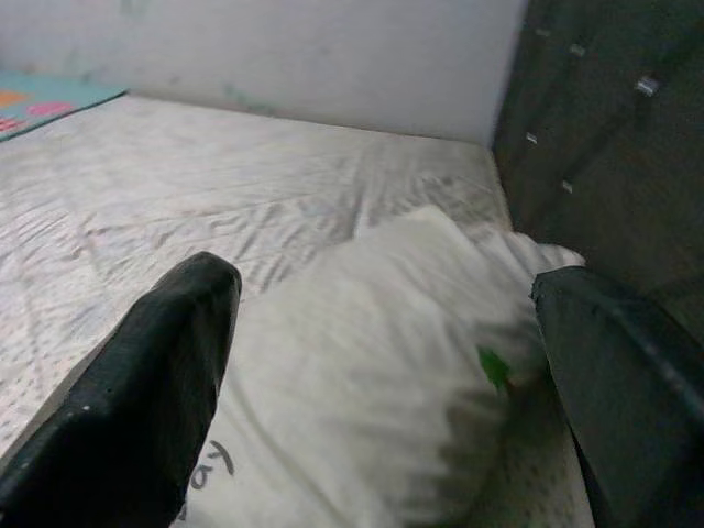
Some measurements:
How far off is the point at [19, 287] from whoever took this picture? 25.8 inches.
How far is the point at [639, 399] away from the pillow near [374, 331]? Approximately 13.8 inches.
How far off is the pillow near [374, 331] from whoever took this picture? Roughly 16.3 inches from the viewpoint.
Which one is more in the foreground, the point at [326, 175] or the point at [529, 250]? It's the point at [529, 250].
I'd like to know which is nearer the camera: the point at [374, 317] or the point at [52, 134]. The point at [374, 317], by the look of it.
how far away is the point at [529, 250] from the point at [374, 317] That's roughly 10.5 inches.
Need depth of the point at [538, 208] from the camera. About 31.0 inches from the camera.
Is the point at [639, 399] less than 6.1 inches away from where the picture was taken? Write 1 for yes and 0 for no. 1
